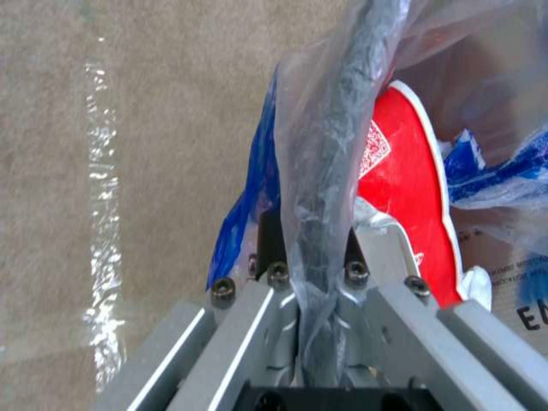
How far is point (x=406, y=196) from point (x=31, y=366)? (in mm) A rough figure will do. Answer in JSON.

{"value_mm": 488}

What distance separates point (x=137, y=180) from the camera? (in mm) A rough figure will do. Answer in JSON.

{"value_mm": 438}

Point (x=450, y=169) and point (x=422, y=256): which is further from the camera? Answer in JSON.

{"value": "point (x=450, y=169)"}

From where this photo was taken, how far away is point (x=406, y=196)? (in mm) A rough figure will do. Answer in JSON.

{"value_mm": 223}

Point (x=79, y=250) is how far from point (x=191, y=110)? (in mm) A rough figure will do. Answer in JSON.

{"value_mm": 236}

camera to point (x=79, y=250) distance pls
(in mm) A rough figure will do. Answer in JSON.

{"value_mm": 406}

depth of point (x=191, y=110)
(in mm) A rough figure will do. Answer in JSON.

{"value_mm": 476}

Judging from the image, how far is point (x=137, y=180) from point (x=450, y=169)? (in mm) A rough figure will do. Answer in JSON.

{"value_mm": 420}

